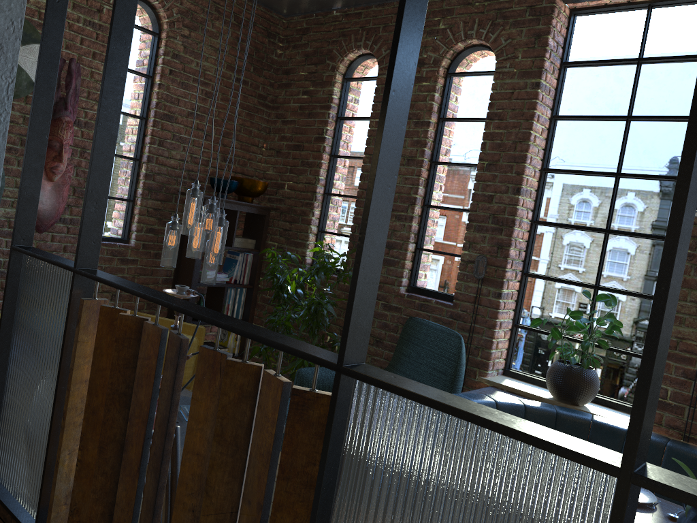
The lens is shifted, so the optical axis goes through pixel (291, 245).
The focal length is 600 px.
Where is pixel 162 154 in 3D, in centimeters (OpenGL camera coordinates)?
(-97, 69, -452)

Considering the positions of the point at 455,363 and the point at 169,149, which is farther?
the point at 169,149

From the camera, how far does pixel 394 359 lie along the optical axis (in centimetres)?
400

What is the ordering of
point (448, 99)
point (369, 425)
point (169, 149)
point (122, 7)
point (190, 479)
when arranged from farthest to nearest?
point (169, 149) > point (448, 99) > point (122, 7) > point (190, 479) > point (369, 425)

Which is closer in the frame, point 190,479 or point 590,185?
point 190,479

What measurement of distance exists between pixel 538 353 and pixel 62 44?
3637 millimetres

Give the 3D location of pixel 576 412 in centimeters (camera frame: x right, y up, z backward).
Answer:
(155, -90, -325)

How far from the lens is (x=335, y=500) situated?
0.81m

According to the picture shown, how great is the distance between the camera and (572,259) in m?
3.74

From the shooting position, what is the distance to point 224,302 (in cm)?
475

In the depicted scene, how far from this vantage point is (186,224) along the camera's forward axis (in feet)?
9.40

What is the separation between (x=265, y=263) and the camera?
5.14m

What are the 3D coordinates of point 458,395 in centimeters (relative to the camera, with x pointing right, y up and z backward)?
(89, -79, -319)

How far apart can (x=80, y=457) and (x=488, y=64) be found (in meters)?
3.73

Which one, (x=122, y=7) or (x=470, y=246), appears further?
(x=470, y=246)

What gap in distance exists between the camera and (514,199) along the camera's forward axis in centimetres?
372

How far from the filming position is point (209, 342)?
4.95 metres

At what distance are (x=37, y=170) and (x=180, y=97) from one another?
10.5 ft

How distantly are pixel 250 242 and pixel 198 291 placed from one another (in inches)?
23.5

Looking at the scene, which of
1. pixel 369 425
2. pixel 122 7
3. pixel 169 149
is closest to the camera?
pixel 369 425

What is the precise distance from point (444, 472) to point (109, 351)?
731mm

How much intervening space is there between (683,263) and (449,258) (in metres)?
3.64

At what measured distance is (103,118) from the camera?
49.9 inches
